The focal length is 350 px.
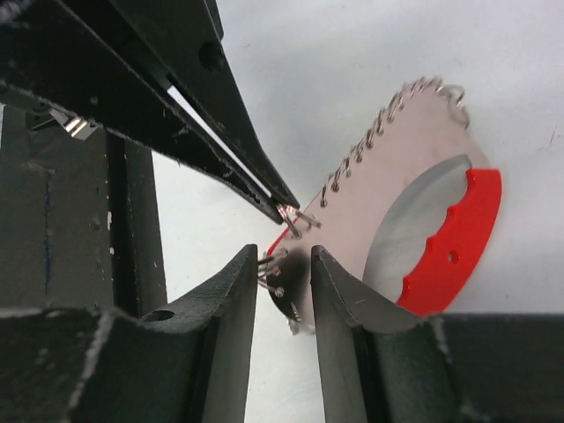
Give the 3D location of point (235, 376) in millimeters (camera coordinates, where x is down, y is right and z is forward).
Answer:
(41, -12, 85)

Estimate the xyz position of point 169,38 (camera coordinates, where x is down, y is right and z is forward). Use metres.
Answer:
(-0.046, -0.030, 0.089)

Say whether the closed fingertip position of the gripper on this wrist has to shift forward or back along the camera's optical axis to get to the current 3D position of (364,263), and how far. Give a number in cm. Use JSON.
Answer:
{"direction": "forward", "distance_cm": 2.1}

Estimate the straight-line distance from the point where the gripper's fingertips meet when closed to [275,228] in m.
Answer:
0.077

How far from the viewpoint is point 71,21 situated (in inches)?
2.89

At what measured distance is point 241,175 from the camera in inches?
5.11

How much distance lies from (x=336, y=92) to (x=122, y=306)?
0.213 metres

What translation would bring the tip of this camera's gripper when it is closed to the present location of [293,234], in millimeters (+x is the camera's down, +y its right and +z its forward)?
(-7, 4, 11)

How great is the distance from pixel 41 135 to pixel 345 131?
0.894ft

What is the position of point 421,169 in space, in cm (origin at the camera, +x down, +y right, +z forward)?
(-2.3, 7.2, 18.2)

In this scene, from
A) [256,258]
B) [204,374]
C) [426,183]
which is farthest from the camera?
[426,183]

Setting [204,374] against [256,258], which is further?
[256,258]

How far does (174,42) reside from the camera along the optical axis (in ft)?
0.297

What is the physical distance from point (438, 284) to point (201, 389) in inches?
6.01

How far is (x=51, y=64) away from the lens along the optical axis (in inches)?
3.02

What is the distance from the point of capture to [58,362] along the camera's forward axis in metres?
0.032

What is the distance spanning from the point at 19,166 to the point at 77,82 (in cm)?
29.1

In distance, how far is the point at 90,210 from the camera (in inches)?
10.66

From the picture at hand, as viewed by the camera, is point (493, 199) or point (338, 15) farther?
point (338, 15)

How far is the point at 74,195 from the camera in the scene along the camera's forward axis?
279 millimetres

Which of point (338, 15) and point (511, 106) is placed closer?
point (511, 106)

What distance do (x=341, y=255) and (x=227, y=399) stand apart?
4.00 inches

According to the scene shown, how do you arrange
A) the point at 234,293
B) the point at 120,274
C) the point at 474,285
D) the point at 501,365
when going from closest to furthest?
the point at 501,365 < the point at 234,293 < the point at 474,285 < the point at 120,274

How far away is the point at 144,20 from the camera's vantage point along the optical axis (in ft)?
0.270

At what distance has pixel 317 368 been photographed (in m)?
0.197

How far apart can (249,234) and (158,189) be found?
0.086 m

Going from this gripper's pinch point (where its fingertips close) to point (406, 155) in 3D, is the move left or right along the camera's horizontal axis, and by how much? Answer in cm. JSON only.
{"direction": "right", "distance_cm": 6.5}
